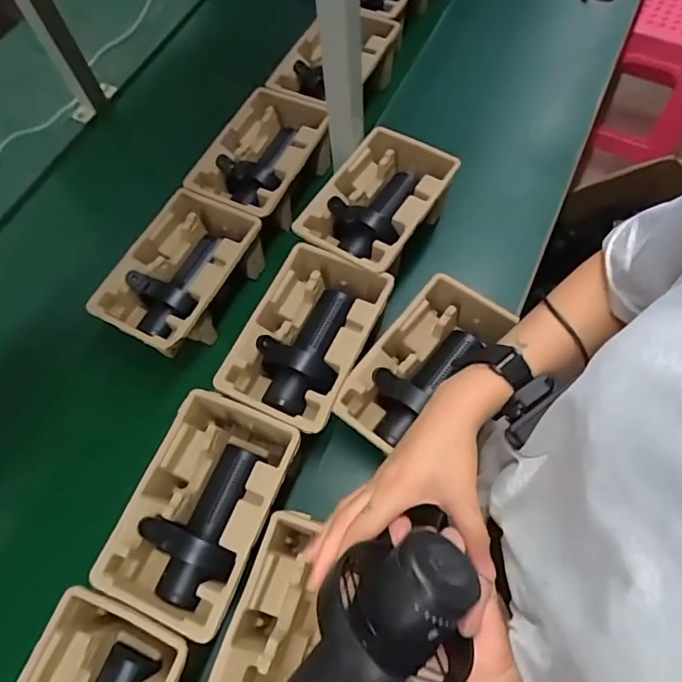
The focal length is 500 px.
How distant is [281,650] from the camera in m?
0.53

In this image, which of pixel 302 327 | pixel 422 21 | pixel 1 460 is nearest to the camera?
pixel 302 327

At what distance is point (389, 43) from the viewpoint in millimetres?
783

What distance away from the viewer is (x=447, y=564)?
11.64 inches

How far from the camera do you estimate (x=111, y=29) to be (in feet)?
4.92

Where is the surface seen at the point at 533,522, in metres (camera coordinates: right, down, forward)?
(0.134, 0.126, 0.346)

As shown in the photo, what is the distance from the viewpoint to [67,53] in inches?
31.67

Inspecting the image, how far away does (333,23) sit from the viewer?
0.57 meters

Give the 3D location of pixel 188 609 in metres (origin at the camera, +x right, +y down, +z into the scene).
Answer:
(-0.161, 0.283, 0.527)

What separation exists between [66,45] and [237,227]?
16.67 inches

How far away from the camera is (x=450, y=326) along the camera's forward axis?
62.0 centimetres

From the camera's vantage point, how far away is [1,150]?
0.88 metres

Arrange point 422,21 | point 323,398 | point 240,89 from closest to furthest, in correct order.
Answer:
point 323,398, point 422,21, point 240,89

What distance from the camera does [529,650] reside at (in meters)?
0.35

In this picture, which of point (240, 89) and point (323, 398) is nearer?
point (323, 398)

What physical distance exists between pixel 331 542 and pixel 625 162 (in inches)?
69.60

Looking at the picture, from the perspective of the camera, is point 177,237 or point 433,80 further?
point 433,80

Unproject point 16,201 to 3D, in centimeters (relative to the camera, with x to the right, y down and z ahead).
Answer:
(-59.9, -25.7, 92.2)

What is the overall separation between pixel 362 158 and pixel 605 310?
0.46m

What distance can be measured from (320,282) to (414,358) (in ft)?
0.53

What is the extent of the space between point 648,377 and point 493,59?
1.21m

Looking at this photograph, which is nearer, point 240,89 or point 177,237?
point 177,237

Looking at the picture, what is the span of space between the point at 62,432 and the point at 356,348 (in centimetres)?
57.1
